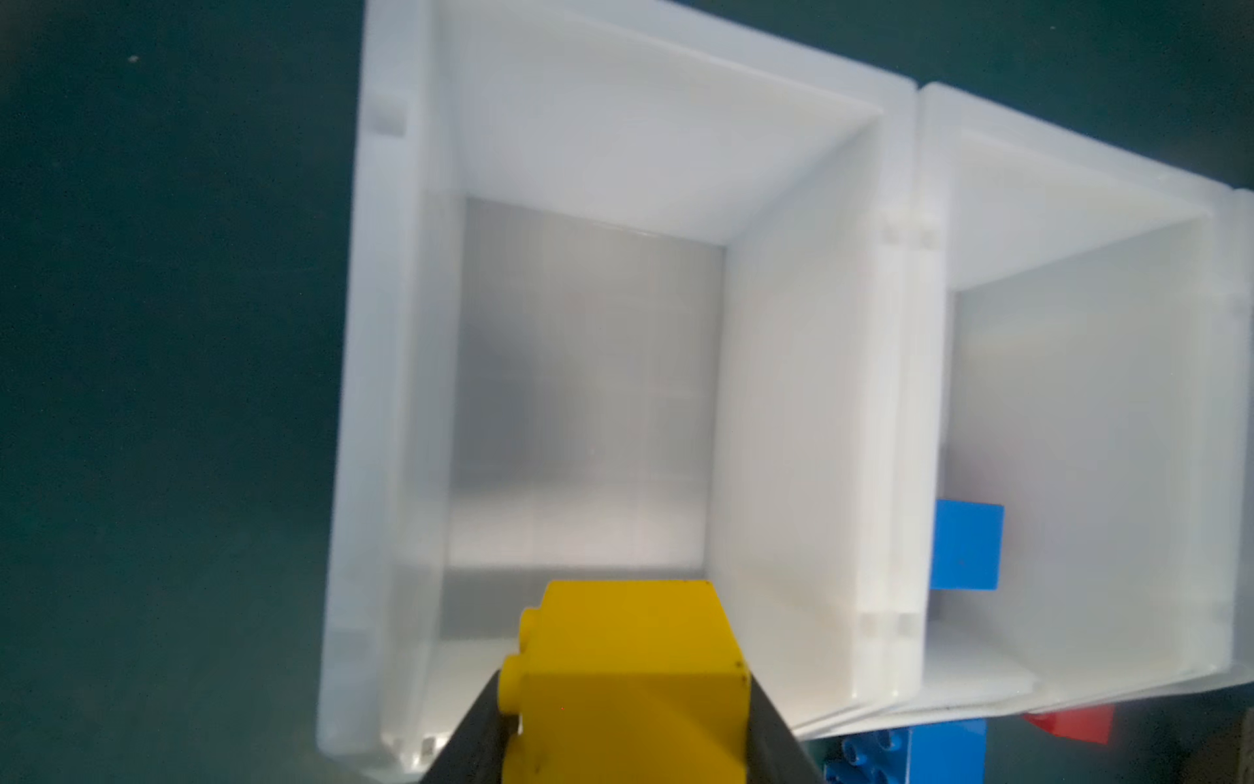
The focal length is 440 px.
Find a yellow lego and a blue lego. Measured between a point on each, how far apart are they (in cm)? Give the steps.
Yellow lego: at (624, 684), depth ≈ 7.2 cm
Blue lego: at (964, 540), depth ≈ 16.9 cm
Offset in the image plane ≈ 13.2 cm
Depth offset = 16.9 - 7.2 = 9.7 cm
Distance = √(offset in the image plane² + depth offset²) = √(13.2² + 9.7²) = 16.4 cm
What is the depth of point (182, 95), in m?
0.136
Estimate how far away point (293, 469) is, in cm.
14.3
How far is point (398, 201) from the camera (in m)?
0.079
